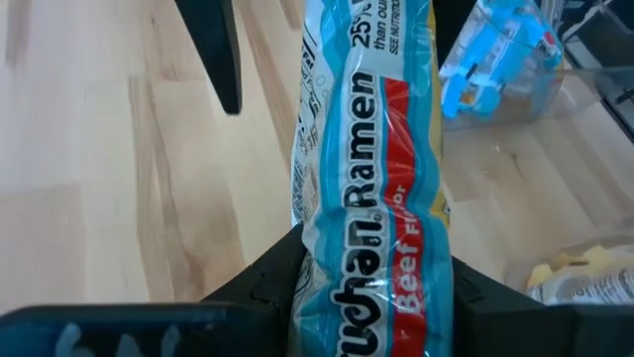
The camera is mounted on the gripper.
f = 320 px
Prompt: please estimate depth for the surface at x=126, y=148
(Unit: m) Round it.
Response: 0.22 m.

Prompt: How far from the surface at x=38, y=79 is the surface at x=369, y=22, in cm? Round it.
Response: 26 cm.

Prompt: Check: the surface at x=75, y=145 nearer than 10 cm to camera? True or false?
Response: False.

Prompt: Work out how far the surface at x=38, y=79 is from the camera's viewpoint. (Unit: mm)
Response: 221 mm.

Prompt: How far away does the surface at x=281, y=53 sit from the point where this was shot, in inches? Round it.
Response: 11 in.

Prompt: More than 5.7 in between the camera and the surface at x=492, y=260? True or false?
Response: True.

